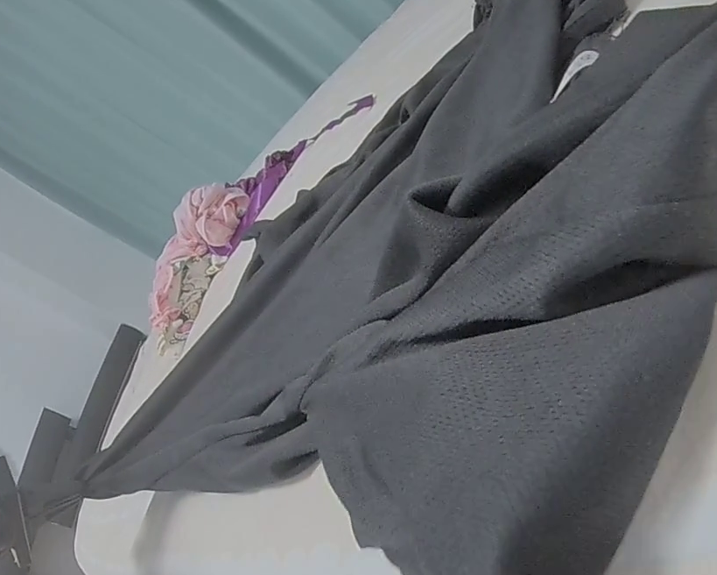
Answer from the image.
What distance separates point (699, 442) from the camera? It's roughly 0.075 m from the lens.
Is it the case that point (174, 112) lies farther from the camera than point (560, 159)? Yes.
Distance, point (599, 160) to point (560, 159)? Around 0.025 m, point to point.
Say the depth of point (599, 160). 0.126 m from the camera.
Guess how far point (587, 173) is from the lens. 0.129 m.
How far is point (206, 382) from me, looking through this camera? Around 0.463 m.
